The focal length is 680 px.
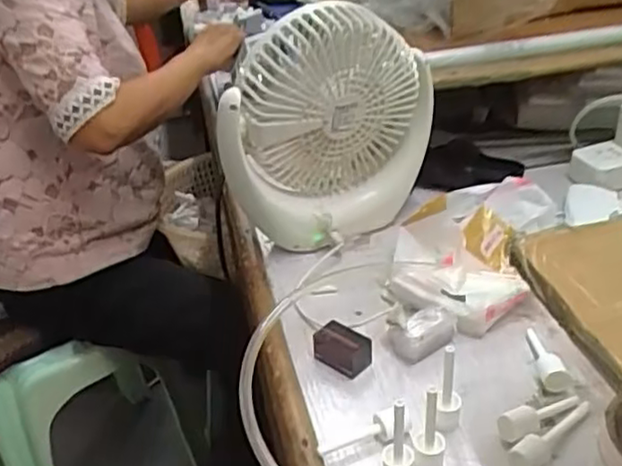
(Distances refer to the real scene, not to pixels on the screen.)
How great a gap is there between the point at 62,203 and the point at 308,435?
573 millimetres

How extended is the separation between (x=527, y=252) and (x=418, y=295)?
0.183 metres

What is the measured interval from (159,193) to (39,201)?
186mm

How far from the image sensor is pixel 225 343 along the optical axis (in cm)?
91.7

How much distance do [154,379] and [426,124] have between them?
1.044 m

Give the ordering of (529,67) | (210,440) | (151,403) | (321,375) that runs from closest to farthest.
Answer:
1. (321,375)
2. (529,67)
3. (210,440)
4. (151,403)

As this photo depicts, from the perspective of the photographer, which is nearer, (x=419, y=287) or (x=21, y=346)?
(x=419, y=287)

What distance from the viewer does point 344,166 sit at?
2.119 feet

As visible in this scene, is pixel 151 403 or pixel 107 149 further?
pixel 151 403

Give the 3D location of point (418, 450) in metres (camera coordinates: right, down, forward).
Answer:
(0.065, 0.132, 0.414)

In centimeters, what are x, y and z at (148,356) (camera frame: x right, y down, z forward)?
(-23.1, 17.5, 96.2)

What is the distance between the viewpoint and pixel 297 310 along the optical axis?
0.553m

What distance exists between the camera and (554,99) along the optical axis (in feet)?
2.765

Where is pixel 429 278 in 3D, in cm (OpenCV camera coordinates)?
(9.3, 3.6, 53.2)

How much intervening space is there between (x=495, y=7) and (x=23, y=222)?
636 mm

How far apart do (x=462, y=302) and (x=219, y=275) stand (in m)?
0.597

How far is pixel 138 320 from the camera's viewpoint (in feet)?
3.042

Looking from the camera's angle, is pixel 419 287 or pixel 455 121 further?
pixel 455 121

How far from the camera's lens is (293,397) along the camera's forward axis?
0.466 metres

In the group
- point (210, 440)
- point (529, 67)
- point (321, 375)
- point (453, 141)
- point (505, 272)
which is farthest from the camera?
point (210, 440)

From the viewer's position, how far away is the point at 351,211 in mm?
636

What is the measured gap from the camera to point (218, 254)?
3.346ft

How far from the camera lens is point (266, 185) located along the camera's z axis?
61.3 cm
